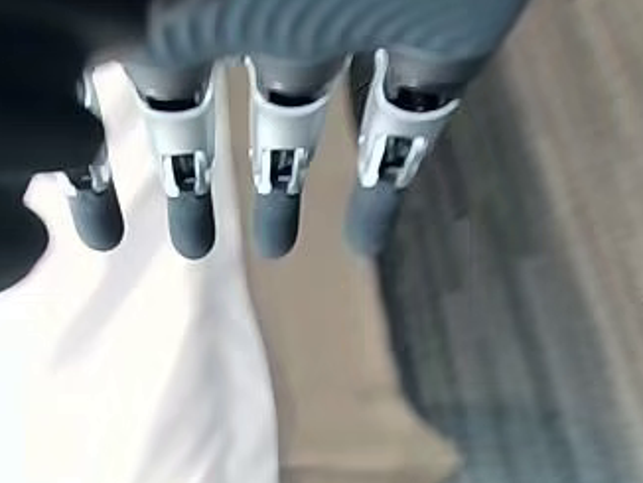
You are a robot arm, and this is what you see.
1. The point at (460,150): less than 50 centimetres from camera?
nope
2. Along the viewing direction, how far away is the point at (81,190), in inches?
I'd estimate 5.7 inches.
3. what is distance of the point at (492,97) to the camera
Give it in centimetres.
It's roughly 91.9 centimetres from the lens.
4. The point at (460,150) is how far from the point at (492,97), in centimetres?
That's roughly 7.2 centimetres.
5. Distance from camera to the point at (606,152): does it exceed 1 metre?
nope
